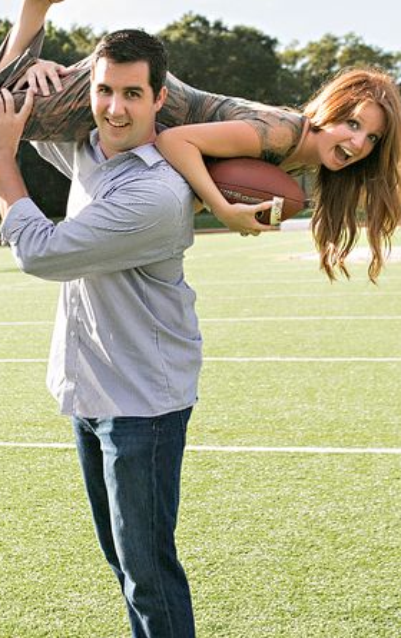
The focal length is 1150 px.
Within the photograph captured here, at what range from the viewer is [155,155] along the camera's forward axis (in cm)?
280

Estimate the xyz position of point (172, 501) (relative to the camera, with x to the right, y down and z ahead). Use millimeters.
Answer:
(-70, 456, 2870)

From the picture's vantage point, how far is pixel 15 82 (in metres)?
2.96

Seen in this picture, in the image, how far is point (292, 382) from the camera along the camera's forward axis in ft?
28.5

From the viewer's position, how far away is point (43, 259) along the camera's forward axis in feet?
8.60

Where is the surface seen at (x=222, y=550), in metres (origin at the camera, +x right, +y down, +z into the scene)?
(0.09, 0.95, 4.74)

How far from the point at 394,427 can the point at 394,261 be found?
48.5ft

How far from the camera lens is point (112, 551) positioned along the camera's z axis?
3.08 meters

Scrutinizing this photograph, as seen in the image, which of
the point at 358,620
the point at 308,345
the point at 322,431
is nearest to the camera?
the point at 358,620

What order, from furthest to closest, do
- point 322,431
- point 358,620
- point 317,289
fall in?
point 317,289 > point 322,431 > point 358,620

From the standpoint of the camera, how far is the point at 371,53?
6549cm

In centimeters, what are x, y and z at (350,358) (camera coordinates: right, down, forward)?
(127, 33, 991)

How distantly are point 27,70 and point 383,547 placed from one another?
2.68 m

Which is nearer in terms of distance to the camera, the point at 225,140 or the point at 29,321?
the point at 225,140

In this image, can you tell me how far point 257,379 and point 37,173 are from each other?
4995cm

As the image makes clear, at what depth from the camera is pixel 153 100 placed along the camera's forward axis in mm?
2760

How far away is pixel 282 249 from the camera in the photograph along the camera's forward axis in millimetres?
27801

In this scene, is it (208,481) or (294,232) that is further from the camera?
(294,232)

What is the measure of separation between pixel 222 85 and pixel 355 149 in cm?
5761

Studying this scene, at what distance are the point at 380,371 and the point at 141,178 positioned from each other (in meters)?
6.69

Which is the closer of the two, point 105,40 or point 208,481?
point 105,40

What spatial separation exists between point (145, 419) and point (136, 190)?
557 millimetres

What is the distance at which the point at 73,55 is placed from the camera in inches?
2238
